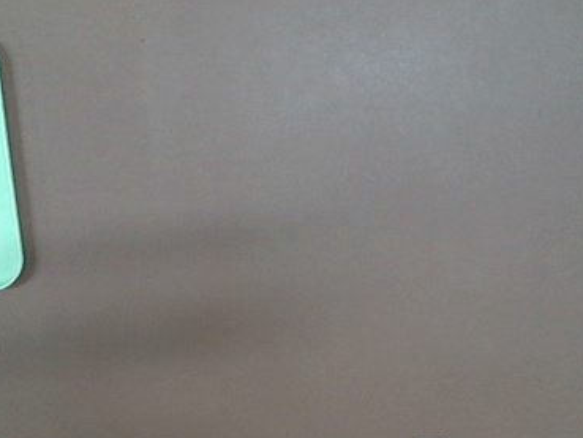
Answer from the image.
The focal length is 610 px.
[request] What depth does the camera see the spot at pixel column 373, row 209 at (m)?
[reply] Approx. 0.643 meters
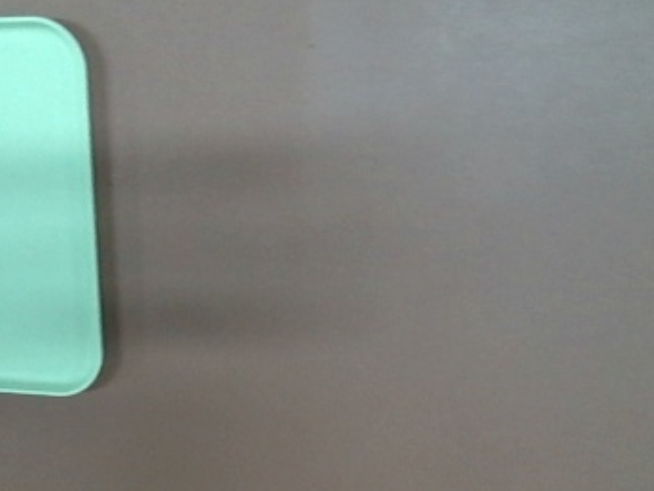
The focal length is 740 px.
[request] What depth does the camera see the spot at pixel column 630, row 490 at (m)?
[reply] Approx. 0.520 meters
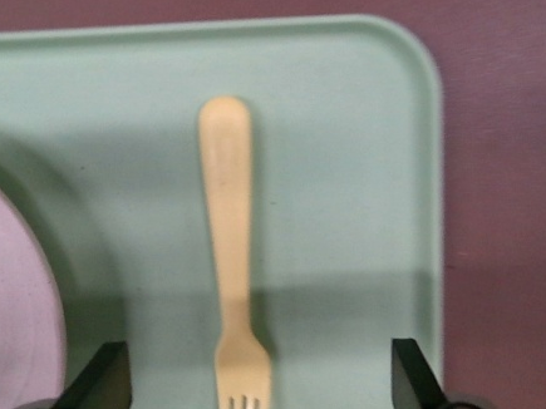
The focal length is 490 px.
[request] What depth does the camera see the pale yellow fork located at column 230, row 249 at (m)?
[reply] Approx. 0.211 meters
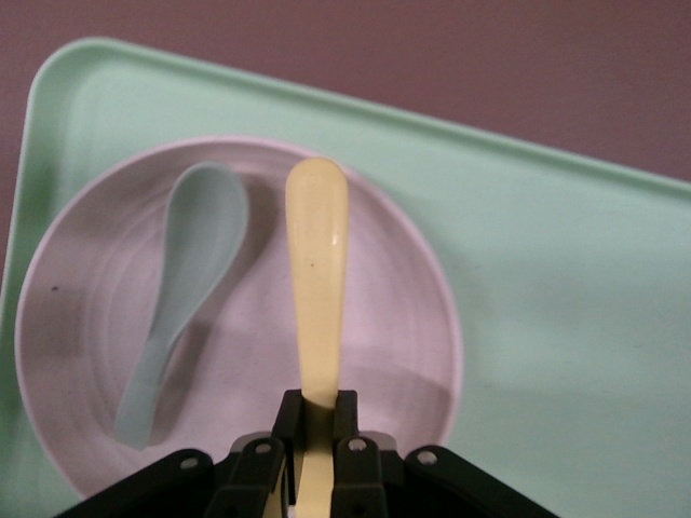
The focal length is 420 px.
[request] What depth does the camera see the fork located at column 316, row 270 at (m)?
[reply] Approx. 0.127 meters
